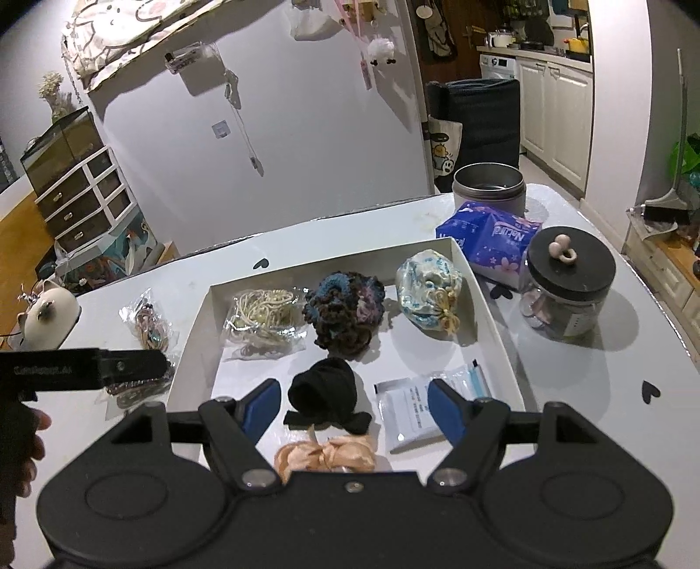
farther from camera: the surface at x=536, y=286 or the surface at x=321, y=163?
The surface at x=321, y=163.
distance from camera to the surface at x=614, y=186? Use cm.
About 122.5 centimetres.
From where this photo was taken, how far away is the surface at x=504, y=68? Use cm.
About 185.5 centimetres.
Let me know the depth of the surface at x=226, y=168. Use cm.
About 105.1 centimetres.
